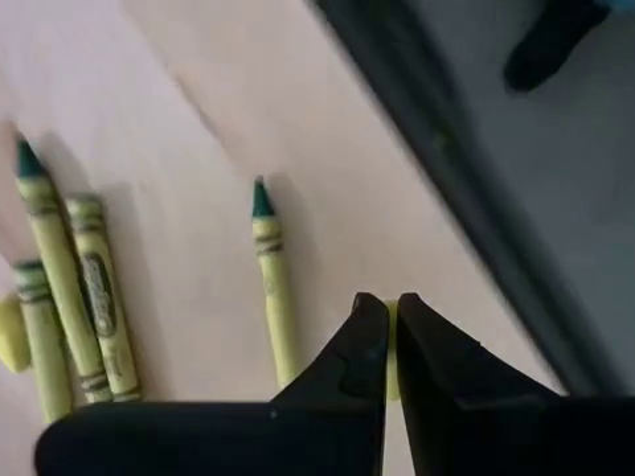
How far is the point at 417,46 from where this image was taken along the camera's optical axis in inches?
5.59

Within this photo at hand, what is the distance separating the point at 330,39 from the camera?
14.3cm

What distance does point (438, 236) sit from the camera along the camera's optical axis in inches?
5.88

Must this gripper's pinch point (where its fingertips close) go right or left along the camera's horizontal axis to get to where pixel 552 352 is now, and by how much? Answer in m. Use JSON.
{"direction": "right", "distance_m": 0.069}

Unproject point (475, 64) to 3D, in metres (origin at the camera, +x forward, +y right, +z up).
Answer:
(0.142, 0.054, 0.059)

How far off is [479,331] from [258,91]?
115mm

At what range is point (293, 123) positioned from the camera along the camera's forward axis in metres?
0.146

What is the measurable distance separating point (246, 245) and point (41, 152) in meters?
0.074

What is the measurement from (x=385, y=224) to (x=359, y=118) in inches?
1.47

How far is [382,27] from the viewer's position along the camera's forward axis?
0.465ft

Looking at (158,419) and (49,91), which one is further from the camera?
(49,91)

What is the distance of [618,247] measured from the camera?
148 millimetres

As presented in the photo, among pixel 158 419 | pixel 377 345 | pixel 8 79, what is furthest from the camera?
pixel 8 79

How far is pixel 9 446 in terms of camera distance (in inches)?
6.31

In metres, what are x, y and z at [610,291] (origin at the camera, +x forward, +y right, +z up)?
(0.149, 0.108, -0.020)

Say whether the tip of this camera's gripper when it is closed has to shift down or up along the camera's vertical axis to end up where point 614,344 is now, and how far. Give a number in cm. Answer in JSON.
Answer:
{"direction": "down", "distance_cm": 2.0}

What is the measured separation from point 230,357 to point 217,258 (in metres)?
0.036

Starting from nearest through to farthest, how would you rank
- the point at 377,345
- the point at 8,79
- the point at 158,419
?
the point at 158,419
the point at 377,345
the point at 8,79

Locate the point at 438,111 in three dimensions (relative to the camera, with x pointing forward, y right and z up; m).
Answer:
(0.145, 0.042, 0.043)

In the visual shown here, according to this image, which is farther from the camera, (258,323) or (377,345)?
(258,323)

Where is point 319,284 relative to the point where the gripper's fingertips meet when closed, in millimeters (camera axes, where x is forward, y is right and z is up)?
(44, -18, 3)

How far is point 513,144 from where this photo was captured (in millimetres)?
145

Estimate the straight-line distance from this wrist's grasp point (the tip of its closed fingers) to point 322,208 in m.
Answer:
0.053

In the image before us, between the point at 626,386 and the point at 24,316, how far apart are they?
0.717 feet

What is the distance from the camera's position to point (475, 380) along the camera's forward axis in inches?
2.39

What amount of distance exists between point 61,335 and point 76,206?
0.045 m

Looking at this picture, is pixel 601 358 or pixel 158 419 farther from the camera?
pixel 601 358
